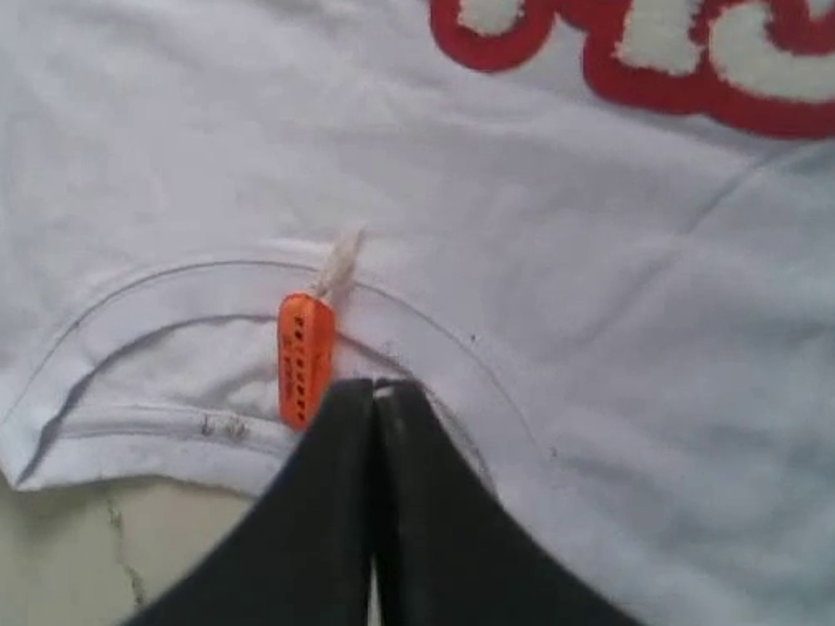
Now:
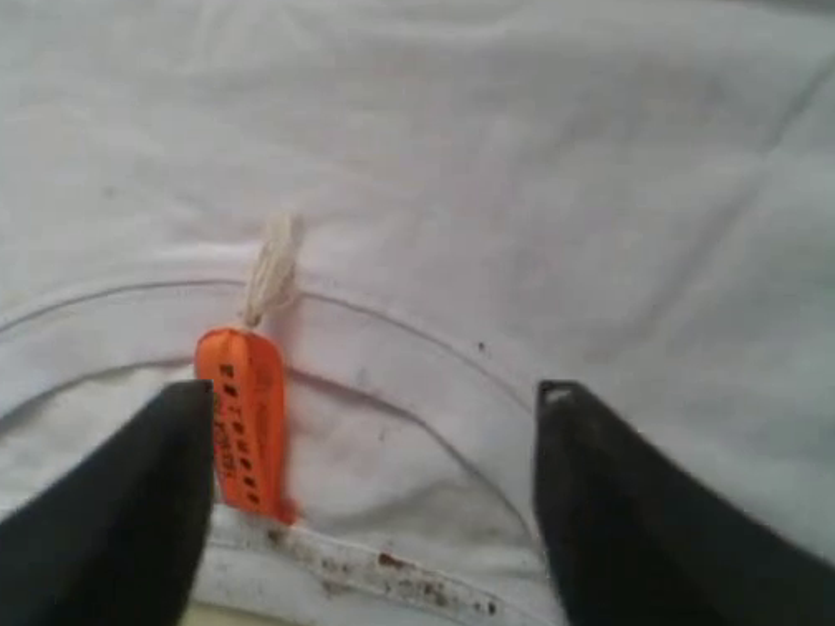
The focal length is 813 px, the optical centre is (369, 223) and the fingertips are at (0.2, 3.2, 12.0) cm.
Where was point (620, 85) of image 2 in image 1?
[592, 176]
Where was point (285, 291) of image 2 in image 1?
[345, 279]
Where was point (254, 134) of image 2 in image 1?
[344, 172]
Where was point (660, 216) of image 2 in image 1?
[606, 267]
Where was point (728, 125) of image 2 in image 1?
[661, 213]
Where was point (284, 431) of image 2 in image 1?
[327, 373]
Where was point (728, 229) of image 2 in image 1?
[650, 282]
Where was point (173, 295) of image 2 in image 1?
[270, 271]
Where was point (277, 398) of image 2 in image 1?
[327, 349]
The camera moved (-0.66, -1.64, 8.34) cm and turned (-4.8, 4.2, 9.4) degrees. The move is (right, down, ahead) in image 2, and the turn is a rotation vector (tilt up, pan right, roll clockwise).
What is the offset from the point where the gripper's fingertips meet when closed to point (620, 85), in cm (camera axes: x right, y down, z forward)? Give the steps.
Same point in image 1: (592, 176)
Lens distortion: small
Corrected for the turn = (592, 176) rotated by (4.8, -4.2, -9.4) degrees = (515, 78)
Disparity in x = 515 - 620 = -105 px
Pixels from centre = 515 - 369 = 146 px
Depth = (focal length · move right - pixels from centre · move ahead) / disparity = (813 · (-0.66) - 146 · 8.34) / (-105) = (-536.58 - 1217.64) / (-105) = -1754.22 / (-105) = 16.7 cm
Right of the camera = (x - centre x) · depth / focal length = (620 - 369) · 16.7 / 813 = 5.2 cm
Down from the camera = (y - centre y) · depth / focal length = (85 - 223) · 16.7 / 813 = -2.8 cm
Offset = (right, down, depth) - fingertips = (5.2, -2.8, 16.7) - (0.2, 3.2, 12.0) = (5.0, -6.0, 4.7) cm
Between the fingers? no
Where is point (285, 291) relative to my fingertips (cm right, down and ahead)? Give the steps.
Same point in image 1: (345, 279)
Lens distortion: small
Corrected for the turn = (345, 279) rotated by (4.8, -4.2, -9.4) degrees = (289, 219)
Disparity in y = 219 - 291 = -72 px
Pixels from centre = 219 - 223 = -4 px
Depth = (focal length · move down - pixels from centre · move ahead) / disparity = (813 · (-1.64) - (-4) · 8.34) / (-72) = (-1333.32 - (-33.36)) / (-72) = -1299.96 / (-72) = 18.1 cm
Right of the camera = (x - centre x) · depth / focal length = (285 - 369) · 18.1 / 813 = -1.9 cm
Down from the camera = (y - centre y) · depth / focal length = (291 - 223) · 18.1 / 813 = 1.5 cm
Offset = (right, down, depth) - fingertips = (-1.9, 1.5, 18.1) - (0.2, 3.2, 12.0) = (-2.1, -1.7, 6.1) cm
Between the fingers? no
